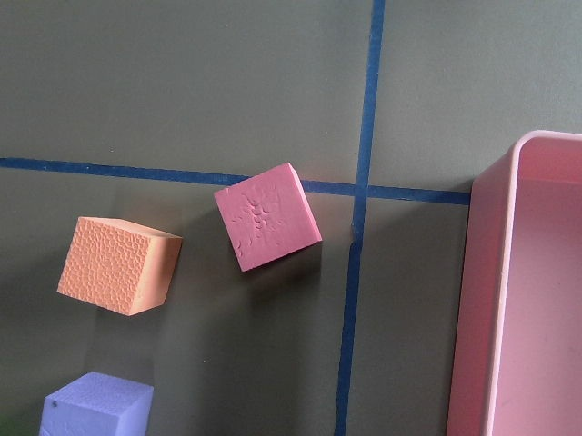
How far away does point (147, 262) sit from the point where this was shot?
It's about 0.312 m away.

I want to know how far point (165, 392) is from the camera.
0.363 m, roughly.

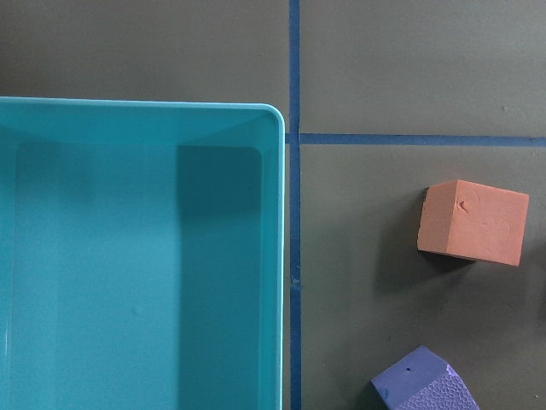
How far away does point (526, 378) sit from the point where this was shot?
It's about 0.386 m away.

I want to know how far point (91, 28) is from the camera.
0.370 m, roughly.

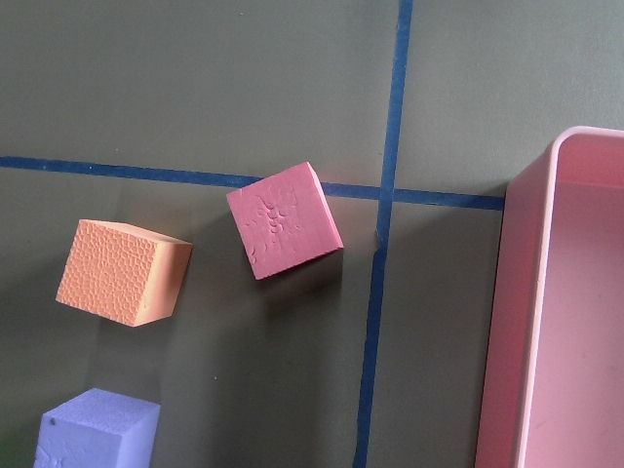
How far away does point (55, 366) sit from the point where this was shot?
It's about 0.373 m away.

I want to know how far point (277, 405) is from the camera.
0.351 m, roughly.

